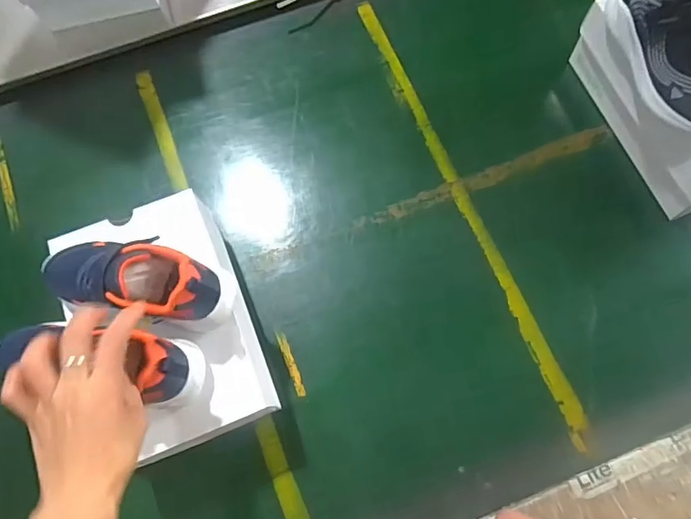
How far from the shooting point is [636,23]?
0.575 metres

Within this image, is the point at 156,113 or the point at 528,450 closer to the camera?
the point at 528,450

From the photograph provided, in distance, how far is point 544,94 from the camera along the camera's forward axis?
2.622 feet

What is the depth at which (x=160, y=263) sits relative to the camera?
505 mm

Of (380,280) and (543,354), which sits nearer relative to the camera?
(543,354)

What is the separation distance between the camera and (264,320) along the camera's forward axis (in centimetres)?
63.7

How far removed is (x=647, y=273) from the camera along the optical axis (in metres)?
0.713

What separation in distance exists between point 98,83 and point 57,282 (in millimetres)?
397

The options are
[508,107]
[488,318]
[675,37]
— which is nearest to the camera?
[675,37]

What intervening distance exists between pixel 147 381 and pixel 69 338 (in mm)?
74

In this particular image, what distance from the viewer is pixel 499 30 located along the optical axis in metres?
0.800

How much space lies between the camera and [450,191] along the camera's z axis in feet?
2.239

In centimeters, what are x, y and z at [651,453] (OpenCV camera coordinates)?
(35.8, 22.7, 53.7)

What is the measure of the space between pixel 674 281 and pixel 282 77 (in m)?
0.655

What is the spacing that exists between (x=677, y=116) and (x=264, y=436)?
2.053 ft

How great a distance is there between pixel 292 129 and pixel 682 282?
608 mm

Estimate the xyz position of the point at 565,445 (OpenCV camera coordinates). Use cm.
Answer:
(29.4, 24.8, 62.2)

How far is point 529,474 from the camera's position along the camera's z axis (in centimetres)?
64.3

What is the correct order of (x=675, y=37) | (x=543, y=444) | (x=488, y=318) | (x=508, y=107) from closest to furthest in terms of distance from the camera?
(x=675, y=37), (x=543, y=444), (x=488, y=318), (x=508, y=107)

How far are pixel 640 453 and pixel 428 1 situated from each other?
2.383ft

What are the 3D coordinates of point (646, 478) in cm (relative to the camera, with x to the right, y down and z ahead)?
(34.5, 25.1, 52.6)

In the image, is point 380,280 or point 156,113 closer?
point 380,280

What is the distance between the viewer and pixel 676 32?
1.760 ft
